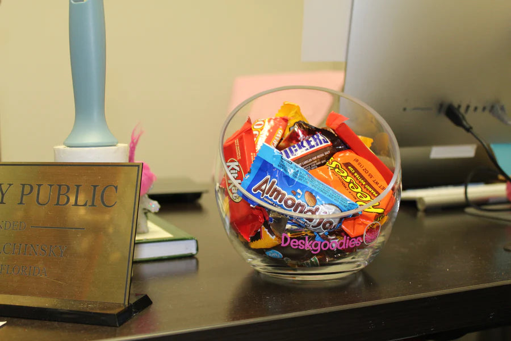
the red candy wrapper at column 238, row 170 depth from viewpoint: 55.9 centimetres
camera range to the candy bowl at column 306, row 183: 53.4 centimetres
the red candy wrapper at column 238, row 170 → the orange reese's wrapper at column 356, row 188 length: 9.4 centimetres
